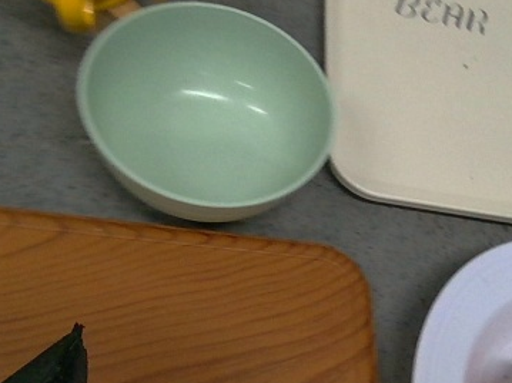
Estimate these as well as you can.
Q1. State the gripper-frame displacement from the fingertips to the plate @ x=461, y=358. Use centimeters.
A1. Right by 9.0 centimeters / down by 12.7 centimeters / forward by 14.8 centimeters.

